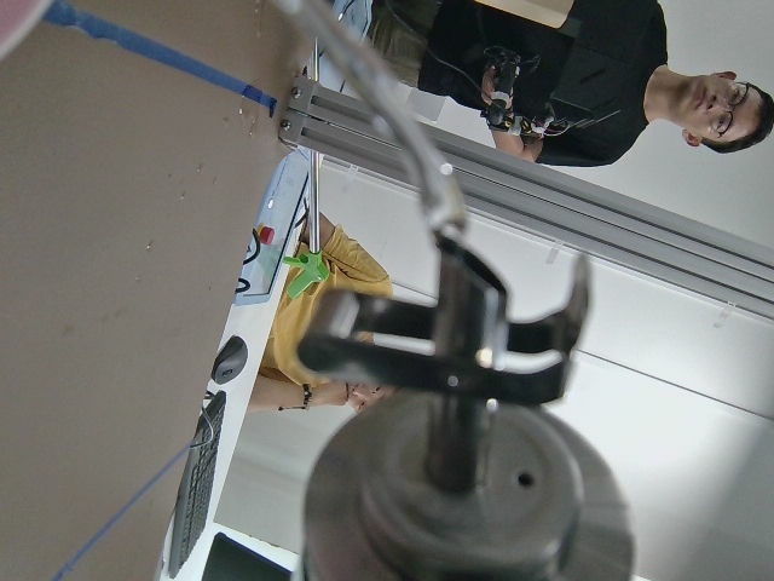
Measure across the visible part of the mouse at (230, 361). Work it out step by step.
Real size ≈ 9.3 cm
Opposite edges: (219, 384), (241, 339)
Apparent size = sqrt((241 - 219)^2 + (384 - 339)^2) = 50 px
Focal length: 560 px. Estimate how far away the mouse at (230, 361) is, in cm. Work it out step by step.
Distance = focal length * real size / apparent size = 560 * 9.3 / 50 = 104.2 cm
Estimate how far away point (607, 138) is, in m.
1.50
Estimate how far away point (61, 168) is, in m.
0.28
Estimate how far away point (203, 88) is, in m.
0.39
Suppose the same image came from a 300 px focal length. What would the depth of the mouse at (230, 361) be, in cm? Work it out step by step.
Distance = focal length * real size / apparent size = 300 * 9.3 / 50 = 55.8 cm
